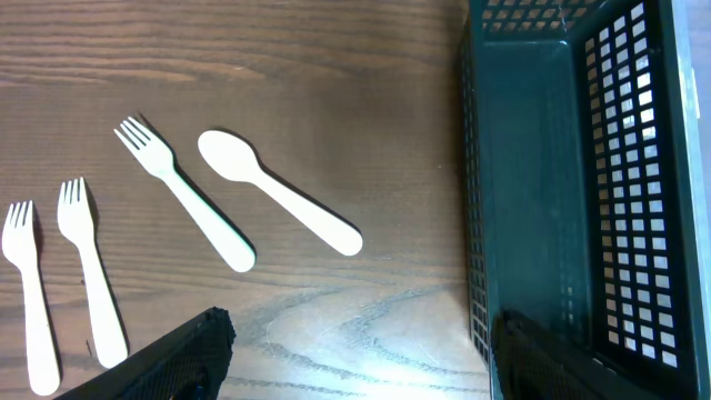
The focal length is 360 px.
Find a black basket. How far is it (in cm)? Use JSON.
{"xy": [589, 229], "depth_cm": 29.6}
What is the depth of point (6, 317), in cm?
29.7
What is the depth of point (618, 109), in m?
0.263
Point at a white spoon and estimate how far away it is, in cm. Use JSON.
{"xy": [226, 150], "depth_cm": 30.5}
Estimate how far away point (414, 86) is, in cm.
31.3
